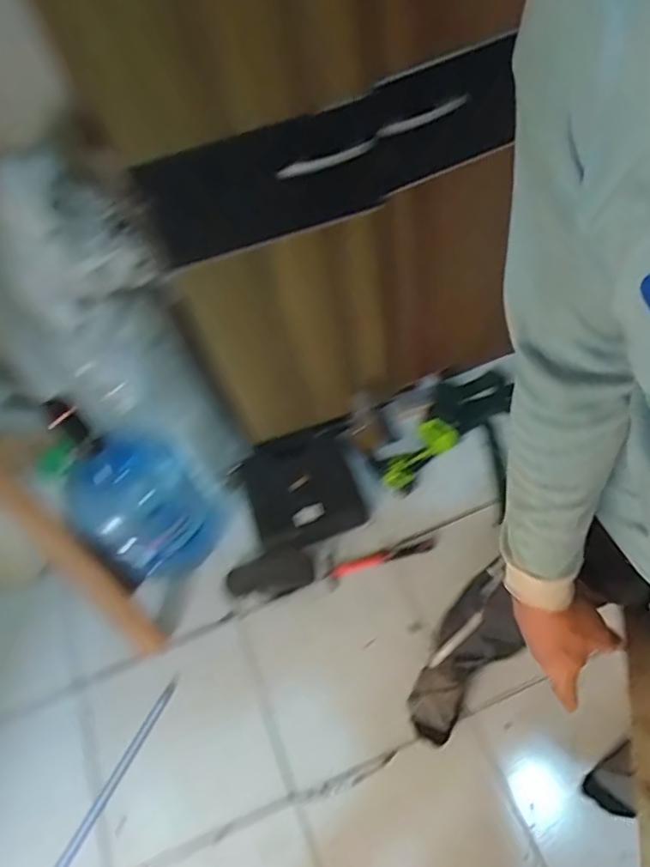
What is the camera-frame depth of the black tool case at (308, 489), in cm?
150.0
